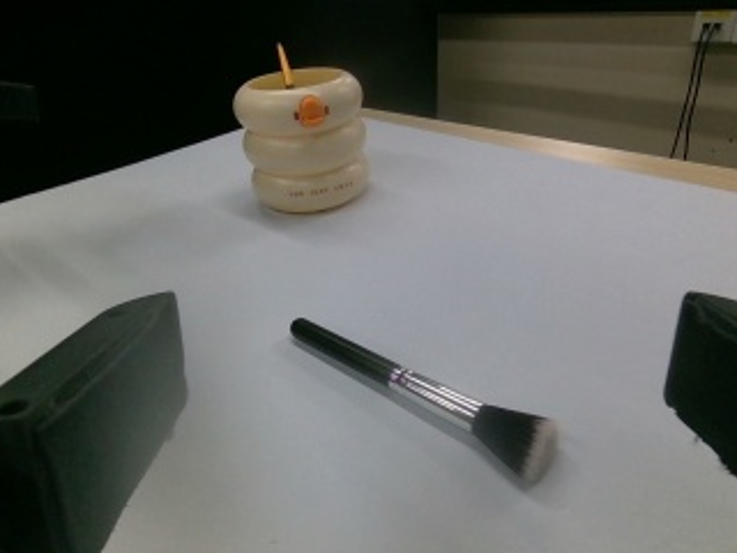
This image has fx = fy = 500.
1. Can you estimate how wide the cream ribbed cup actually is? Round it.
10 cm.
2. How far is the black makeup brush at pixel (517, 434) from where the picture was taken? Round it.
19 cm.
